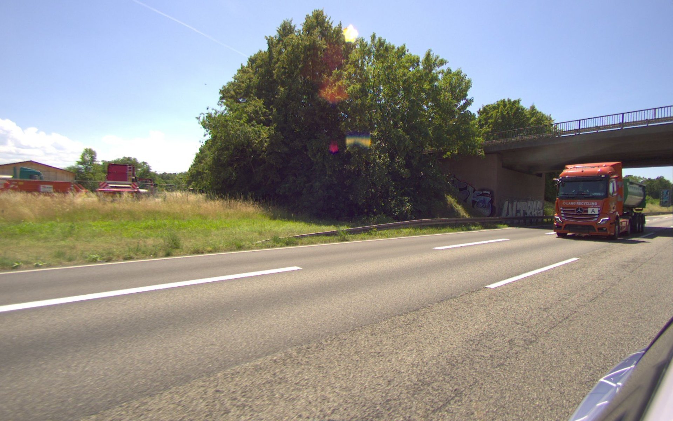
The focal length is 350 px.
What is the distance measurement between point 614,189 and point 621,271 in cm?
1109

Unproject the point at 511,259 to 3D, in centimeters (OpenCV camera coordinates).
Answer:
(502, 141, 972)

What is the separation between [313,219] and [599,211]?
15106 millimetres

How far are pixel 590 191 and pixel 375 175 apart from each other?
12570mm

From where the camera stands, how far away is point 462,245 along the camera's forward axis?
42.0ft

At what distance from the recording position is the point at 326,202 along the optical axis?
24939 mm

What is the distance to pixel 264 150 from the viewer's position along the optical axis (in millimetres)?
28433

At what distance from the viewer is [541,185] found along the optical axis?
36.6 m

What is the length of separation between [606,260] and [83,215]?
1968 centimetres

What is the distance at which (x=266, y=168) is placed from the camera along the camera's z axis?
88.2 feet

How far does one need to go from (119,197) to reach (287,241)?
45.4 feet

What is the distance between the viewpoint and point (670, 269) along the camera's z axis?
8262 millimetres

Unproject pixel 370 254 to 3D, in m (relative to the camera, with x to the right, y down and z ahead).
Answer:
(1.14, 1.38, 10.31)

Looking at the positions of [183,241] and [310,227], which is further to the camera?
[310,227]

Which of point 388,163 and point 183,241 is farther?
point 388,163

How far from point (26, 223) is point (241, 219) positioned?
8.94 metres

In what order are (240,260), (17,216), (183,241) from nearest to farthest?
(240,260), (183,241), (17,216)

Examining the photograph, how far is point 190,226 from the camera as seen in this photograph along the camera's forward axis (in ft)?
53.0

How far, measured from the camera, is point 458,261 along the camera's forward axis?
30.3 feet

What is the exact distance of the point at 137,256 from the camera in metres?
9.51

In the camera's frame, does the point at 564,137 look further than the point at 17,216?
Yes

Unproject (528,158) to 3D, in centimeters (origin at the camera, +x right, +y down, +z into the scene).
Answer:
(1638, -389, 2904)

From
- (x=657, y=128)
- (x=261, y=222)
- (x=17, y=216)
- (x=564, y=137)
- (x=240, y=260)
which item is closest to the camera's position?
(x=240, y=260)
